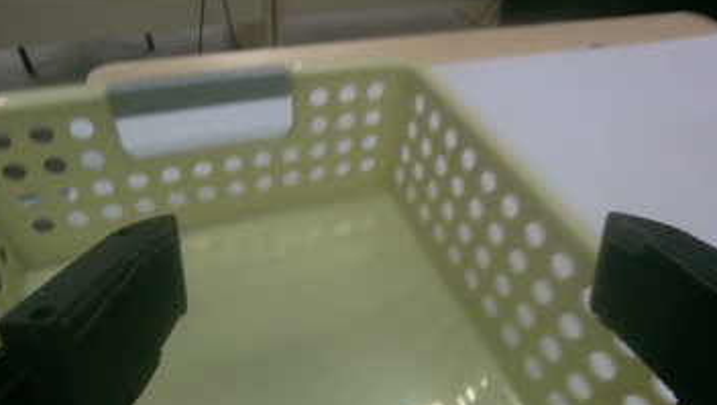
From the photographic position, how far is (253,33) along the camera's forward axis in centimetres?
143.2

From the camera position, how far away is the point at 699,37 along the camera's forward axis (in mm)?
534

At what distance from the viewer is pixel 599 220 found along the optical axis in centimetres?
27.8

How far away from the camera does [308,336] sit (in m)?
0.196

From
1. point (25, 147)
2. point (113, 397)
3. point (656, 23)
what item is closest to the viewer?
point (113, 397)

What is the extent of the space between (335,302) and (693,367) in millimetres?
155

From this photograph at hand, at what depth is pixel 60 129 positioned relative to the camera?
17.5cm

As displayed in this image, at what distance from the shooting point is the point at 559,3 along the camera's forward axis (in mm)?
1287

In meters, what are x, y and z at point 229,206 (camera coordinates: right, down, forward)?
(-0.069, 0.002, 0.232)

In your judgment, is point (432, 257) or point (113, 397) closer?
point (113, 397)

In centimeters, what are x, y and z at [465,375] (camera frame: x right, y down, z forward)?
(4.6, 7.5, 19.1)

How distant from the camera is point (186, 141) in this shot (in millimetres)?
284

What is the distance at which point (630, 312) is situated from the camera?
0.081 metres

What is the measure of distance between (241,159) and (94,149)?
0.065 metres

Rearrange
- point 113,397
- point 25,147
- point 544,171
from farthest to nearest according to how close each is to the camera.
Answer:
point 544,171 > point 25,147 > point 113,397

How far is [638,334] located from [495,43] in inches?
18.89

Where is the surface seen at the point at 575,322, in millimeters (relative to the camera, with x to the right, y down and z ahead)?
(75, 41, 154)

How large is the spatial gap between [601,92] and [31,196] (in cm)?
43.1

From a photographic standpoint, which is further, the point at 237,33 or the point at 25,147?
the point at 237,33

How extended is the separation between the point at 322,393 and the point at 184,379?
5.7 cm

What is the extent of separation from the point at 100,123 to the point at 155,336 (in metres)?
0.139

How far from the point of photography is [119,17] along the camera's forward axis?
3.989 ft

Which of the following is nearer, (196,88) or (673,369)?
(673,369)
